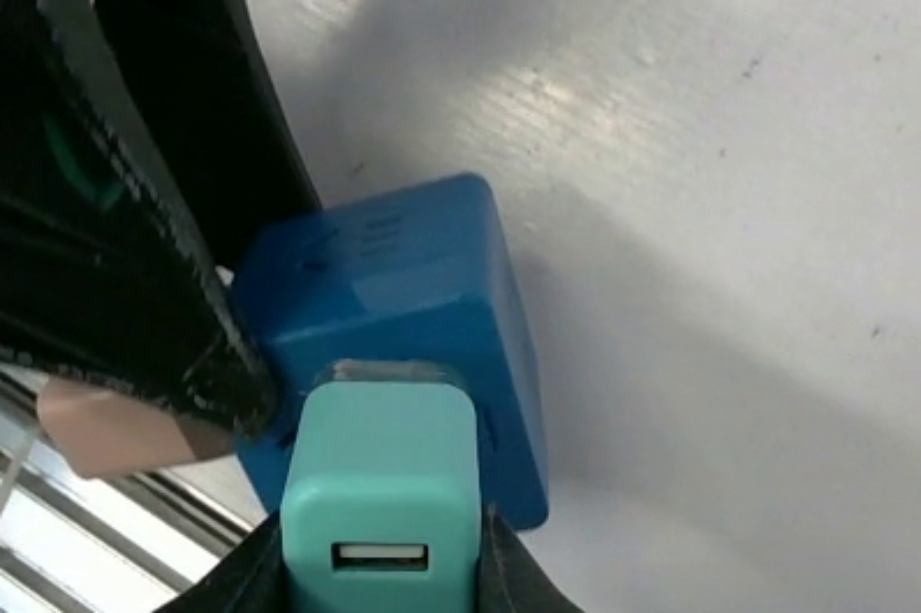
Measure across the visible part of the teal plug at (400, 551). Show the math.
Actual span ≈ 2.5 cm
Edge pixels: (283, 551), (477, 551)
Apparent span = 477 - 283 = 194 px
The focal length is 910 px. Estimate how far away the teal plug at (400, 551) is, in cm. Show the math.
Depth = focal length × actual span / apparent span = 910 × 2.5 / 194 = 11.7 cm
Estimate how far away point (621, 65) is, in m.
0.241
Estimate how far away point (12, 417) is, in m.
0.300
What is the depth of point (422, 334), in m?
0.168
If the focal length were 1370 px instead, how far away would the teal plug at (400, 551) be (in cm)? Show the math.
Depth = focal length × actual span / apparent span = 1370 × 2.5 / 194 = 17.7 cm
